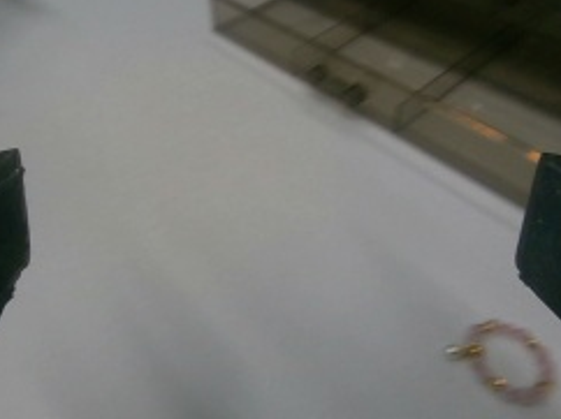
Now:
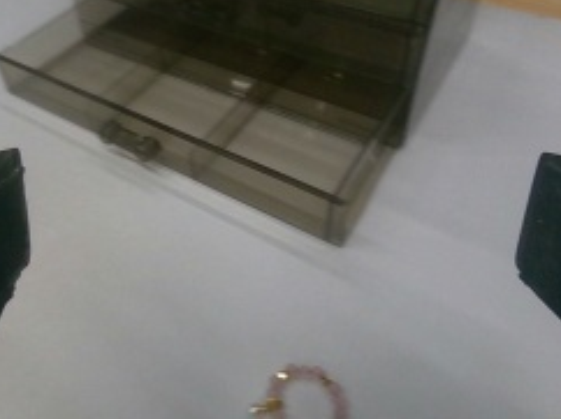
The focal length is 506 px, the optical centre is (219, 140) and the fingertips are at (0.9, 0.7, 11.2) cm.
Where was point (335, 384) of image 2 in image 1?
[542, 348]
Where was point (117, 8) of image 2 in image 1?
out of view
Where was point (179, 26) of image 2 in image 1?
out of view
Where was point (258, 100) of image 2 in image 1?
[466, 71]
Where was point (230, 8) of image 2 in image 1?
out of view
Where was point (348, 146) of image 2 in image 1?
out of view
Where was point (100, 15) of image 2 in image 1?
out of view
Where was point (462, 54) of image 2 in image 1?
out of view
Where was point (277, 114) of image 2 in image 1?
[485, 88]
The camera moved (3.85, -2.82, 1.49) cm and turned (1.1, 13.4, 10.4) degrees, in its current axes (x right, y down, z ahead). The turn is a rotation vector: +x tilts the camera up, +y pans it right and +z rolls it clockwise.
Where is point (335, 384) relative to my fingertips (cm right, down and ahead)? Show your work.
Match in image 1: (542, 348)
Lens distortion: small
Without the rotation = (542, 348) rotated by (-1.1, -13.4, -10.4) degrees = (425, 290)
Disparity in y = 290 - 384 = -94 px
Pixels from centre = 290 - 140 = 150 px
Depth = (focal length * move down - pixels from centre * move ahead) / disparity = (506 * (-2.82) - 150 * 1.49) / (-94) = (-1426.92 - 223.5) / (-94) = -1650.42 / (-94) = 17.6 cm
Right of the camera = (x - centre x) * depth / focal length = (335 - 219) * 17.6 / 506 = 4.0 cm
Down from the camera = (y - centre y) * depth / focal length = (384 - 140) * 17.6 / 506 = 8.5 cm
From the fingertips = (right, down, depth) - fingertips = (4.0, 8.5, 17.6) - (0.9, 0.7, 11.2) = (3.1, 7.8, 6.4) cm
Between the fingers? no
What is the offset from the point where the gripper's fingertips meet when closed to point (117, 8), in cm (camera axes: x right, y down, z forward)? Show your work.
Match in image 1: out of view, so can't triangulate
Estimated depth ~ 33.0 cm
Right of the camera = (x - centre x) * depth / focal length = (117 - 219) * 33.0 / 506 = -6.7 cm
Down from the camera = (y - centre y) * depth / focal length = (8 - 140) * 33.0 / 506 = -8.6 cm
From the fingertips = (right, down, depth) - fingertips = (-6.7, -8.6, 33.0) - (0.9, 0.7, 11.2) = (-7.6, -9.3, 21.8) cm
Between the fingers? no
